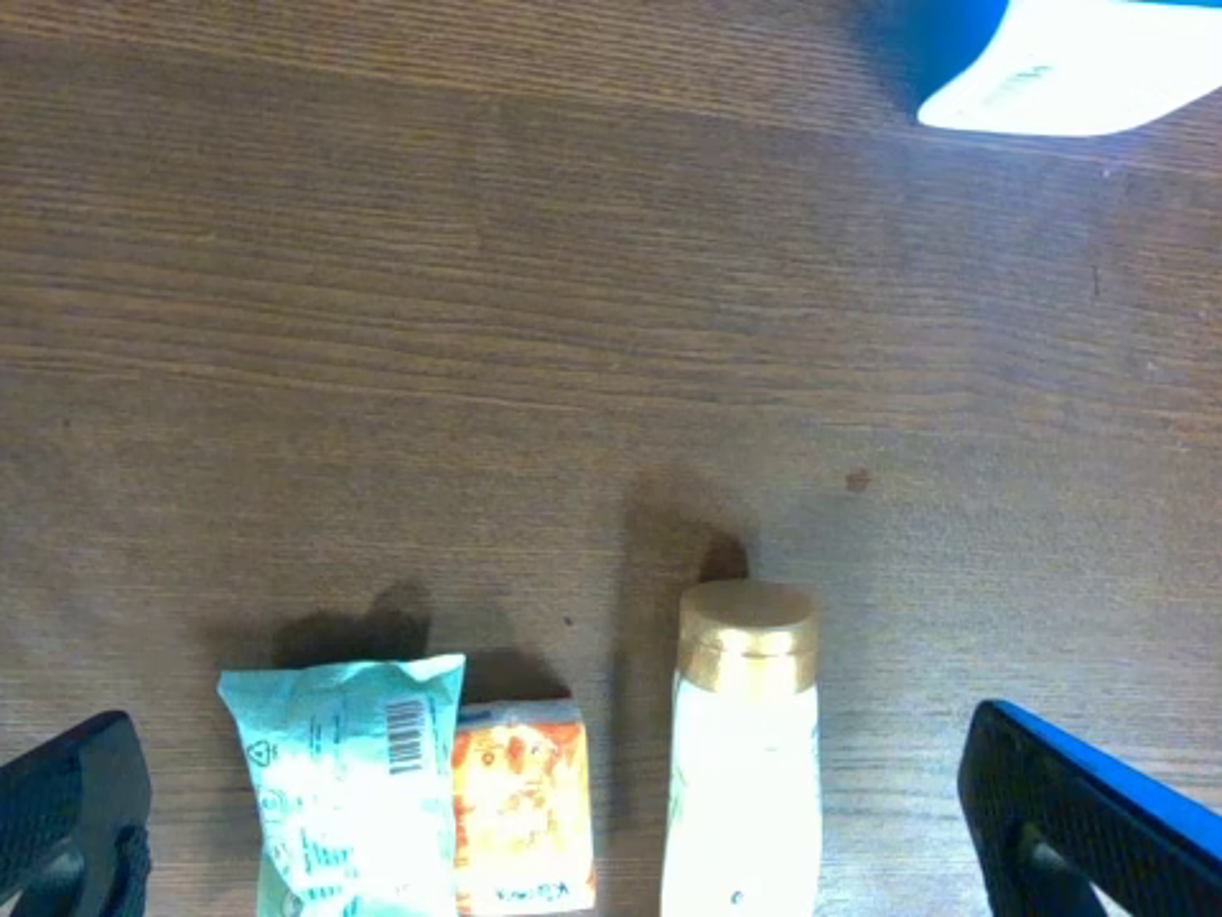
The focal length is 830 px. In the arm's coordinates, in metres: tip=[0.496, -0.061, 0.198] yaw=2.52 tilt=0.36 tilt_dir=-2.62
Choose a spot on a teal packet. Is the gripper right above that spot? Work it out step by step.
Teal packet: at (344, 727)
Where the gripper would land: (472, 478)
Error right in the picture ≈ -0.044 m
Error up in the picture ≈ -0.077 m
Picture right, in the arm's axes = (cos(yaw), sin(yaw)) = (cos(2.52), sin(2.52)) = (-0.813, 0.582)
Picture up, in the arm's axes = (-sin(yaw), cos(yaw)) = (-0.582, -0.813)
Move = error right × picture right + error up × picture up = -0.044 × (-0.813, 0.582) + (-0.077) × (-0.582, -0.813) = (0.081, 0.037) m
Target = tip + move = (0.496, -0.061) + (0.081, 0.037) = (0.577, -0.024) m
Length of the move = √(0.081² + 0.037²) = 0.089 m
Lined up (within 0.02 m)? 0.089 ≥ 0.02, so no
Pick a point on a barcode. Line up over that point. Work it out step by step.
Barcode: at (408, 711)
Where the gripper would land: (472, 478)
Error right in the picture ≈ -0.023 m
Error up in the picture ≈ -0.074 m
Picture right, in the arm's axes = (cos(yaw), sin(yaw)) = (cos(2.52), sin(2.52)) = (-0.813, 0.582)
Picture up, in the arm's axes = (-sin(yaw), cos(yaw)) = (-0.582, -0.813)
Move = error right × picture right + error up × picture up = -0.023 × (-0.813, 0.582) + (-0.074) × (-0.582, -0.813) = (0.062, 0.047) m
Target = tip + move = (0.496, -0.061) + (0.062, 0.047) = (0.558, -0.014) m
Length of the move = √(0.062² + 0.047²) = 0.078 m
Lined up already (within 0.02 m)? 0.078 ≥ 0.02, so no
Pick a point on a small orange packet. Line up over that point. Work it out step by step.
Small orange packet: at (525, 874)
Where the gripper would land: (472, 478)
Error right in the picture ≈ 0.016 m
Error up in the picture ≈ -0.140 m
Picture right, in the arm's axes = (cos(yaw), sin(yaw)) = (cos(2.52), sin(2.52)) = (-0.813, 0.582)
Picture up, in the arm's axes = (-sin(yaw), cos(yaw)) = (-0.582, -0.813)
Move = error right × picture right + error up × picture up = 0.016 × (-0.813, 0.582) + (-0.140) × (-0.582, -0.813) = (0.068, 0.123) m
Target = tip + move = (0.496, -0.061) + (0.068, 0.123) = (0.564, 0.062) m
Length of the move = √(0.068² + 0.123²) = 0.141 m
Lined up already (within 0.02 m)? 0.141 ≥ 0.02, so no
